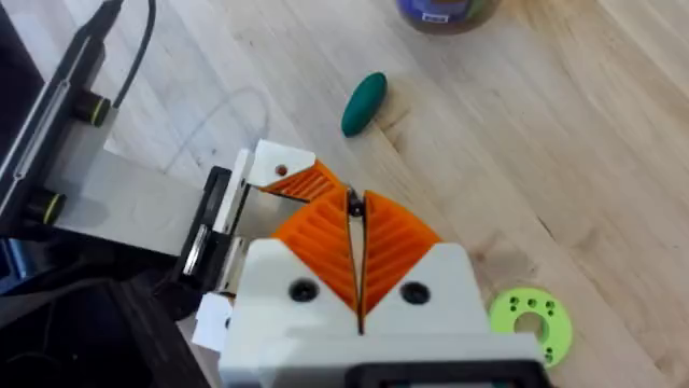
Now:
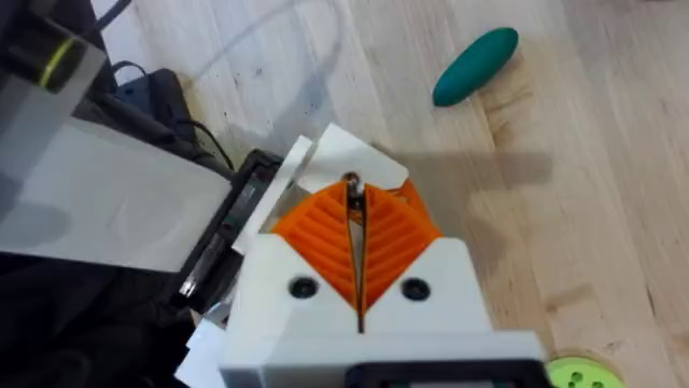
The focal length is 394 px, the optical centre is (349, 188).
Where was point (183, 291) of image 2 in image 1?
[185, 271]
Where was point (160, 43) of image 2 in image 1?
[135, 153]
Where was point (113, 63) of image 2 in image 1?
hidden
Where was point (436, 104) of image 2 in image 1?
[346, 135]
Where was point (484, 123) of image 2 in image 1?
[384, 138]
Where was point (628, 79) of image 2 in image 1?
[467, 83]
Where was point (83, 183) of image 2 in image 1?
[114, 191]
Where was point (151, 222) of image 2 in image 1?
[157, 218]
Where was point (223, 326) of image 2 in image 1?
[219, 295]
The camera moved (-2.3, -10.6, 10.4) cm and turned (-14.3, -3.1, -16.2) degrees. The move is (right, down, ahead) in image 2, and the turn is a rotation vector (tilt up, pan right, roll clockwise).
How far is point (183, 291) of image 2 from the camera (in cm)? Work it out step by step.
Match in image 1: (185, 271)
Lens distortion: small
Without the rotation = (185, 271) rotated by (14.3, 3.1, 16.2) degrees = (208, 128)
Parallax in y = 128 - 291 = -163 px
Pixels from centre = 128 - 188 = -60 px
Depth = (focal length · move down - pixels from centre · move ahead) / parallax = (394 · (-10.6) - (-60) · 10.4) / (-163) = (-4176.4 - (-624)) / (-163) = -3552.4 / (-163) = 21.8 cm
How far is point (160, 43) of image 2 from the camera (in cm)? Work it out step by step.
Match in image 1: (135, 153)
Lens distortion: small
Without the rotation = (135, 153) rotated by (14.3, 3.1, 16.2) degrees = (180, -7)
Parallax in y = -7 - 43 = -50 px
Pixels from centre = -7 - 188 = -195 px
Depth = (focal length · move down - pixels from centre · move ahead) / parallax = (394 · (-10.6) - (-195) · 10.4) / (-50) = (-4176.4 - (-2028)) / (-50) = -2148.4 / (-50) = 43.0 cm
